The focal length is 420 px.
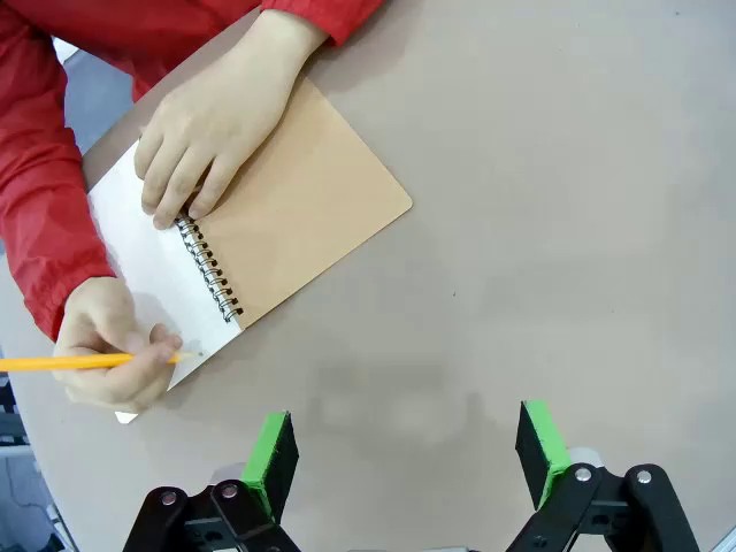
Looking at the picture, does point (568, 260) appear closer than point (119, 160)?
Yes

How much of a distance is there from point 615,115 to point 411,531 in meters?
0.314

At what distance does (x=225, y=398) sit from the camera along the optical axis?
0.884 ft

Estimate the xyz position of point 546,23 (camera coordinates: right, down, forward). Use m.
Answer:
(0.143, -0.206, 0.266)

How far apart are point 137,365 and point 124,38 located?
14.42 inches

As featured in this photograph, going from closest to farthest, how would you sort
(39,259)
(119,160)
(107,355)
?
1. (107,355)
2. (39,259)
3. (119,160)

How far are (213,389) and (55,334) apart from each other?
0.142 metres

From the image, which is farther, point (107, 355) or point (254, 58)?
point (254, 58)

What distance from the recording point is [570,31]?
0.855 feet

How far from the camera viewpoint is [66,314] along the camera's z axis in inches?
9.44

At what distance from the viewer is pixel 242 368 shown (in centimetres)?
27.1

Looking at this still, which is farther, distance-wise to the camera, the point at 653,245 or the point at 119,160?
the point at 119,160

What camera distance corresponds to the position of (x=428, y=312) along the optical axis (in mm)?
251

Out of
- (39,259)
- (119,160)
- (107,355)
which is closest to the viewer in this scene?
(107,355)

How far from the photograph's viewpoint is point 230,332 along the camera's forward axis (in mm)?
275

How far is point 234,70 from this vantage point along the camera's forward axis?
10.17 inches

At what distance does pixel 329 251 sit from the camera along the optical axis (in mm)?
270

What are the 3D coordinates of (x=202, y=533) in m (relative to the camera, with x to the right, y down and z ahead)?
(-0.042, 0.064, 0.087)

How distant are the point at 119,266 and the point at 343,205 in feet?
0.655

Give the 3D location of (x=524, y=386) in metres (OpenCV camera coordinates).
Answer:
(0.094, 0.062, 0.231)

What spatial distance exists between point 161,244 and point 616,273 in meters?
0.326

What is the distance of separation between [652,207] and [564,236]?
0.233 ft

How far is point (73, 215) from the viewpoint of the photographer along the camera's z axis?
0.952 feet
